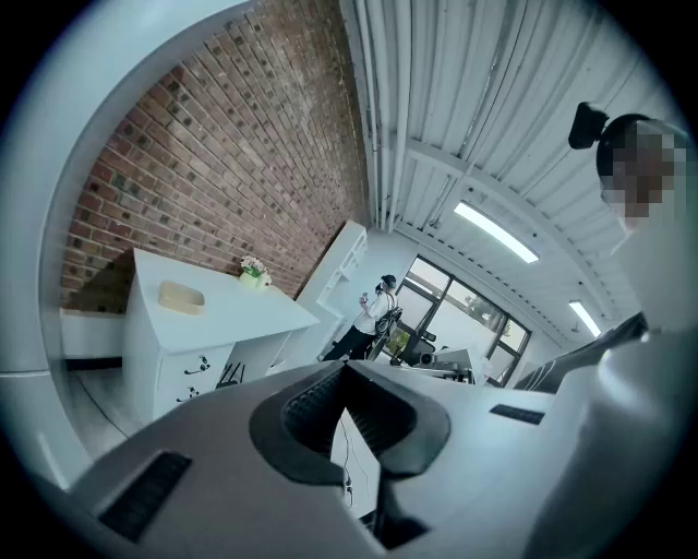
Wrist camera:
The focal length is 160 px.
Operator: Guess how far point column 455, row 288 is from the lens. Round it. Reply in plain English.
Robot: Roughly 3.1 m.
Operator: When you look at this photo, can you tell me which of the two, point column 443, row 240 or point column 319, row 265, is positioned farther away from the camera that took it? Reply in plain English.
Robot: That's point column 443, row 240.
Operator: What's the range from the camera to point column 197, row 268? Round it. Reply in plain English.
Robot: Estimated at 0.7 m.
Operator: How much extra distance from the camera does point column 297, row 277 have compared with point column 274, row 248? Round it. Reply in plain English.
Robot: Just about 0.6 m.
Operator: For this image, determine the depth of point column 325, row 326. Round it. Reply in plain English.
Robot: Somewhere near 1.9 m.
